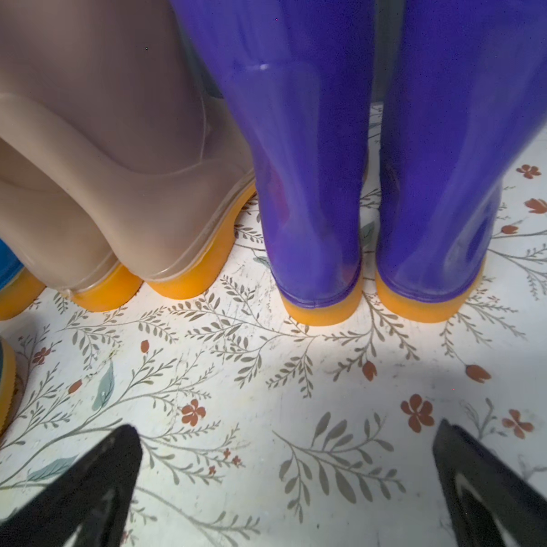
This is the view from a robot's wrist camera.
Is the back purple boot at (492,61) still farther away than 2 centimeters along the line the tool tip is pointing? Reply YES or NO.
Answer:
YES
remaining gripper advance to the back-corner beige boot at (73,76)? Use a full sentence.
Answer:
The back-corner beige boot at (73,76) lies ahead of the gripper tips, along the gripper axis, by 9.2 centimeters.
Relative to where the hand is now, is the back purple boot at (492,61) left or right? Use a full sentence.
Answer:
In this image, the back purple boot at (492,61) sits on the gripper's right.
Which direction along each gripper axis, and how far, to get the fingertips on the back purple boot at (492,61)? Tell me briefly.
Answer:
You'd move 5.2 centimeters right, 9.7 centimeters up and 3.2 centimeters forward.
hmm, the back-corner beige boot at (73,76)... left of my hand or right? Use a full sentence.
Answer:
Measured against the claw, the back-corner beige boot at (73,76) lies left.
